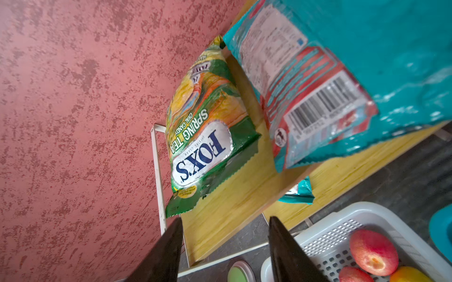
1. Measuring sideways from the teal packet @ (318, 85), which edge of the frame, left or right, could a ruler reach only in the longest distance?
left
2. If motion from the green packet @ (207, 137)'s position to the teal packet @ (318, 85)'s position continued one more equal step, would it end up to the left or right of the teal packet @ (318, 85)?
right
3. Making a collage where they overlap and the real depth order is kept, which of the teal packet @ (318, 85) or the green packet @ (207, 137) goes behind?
the green packet
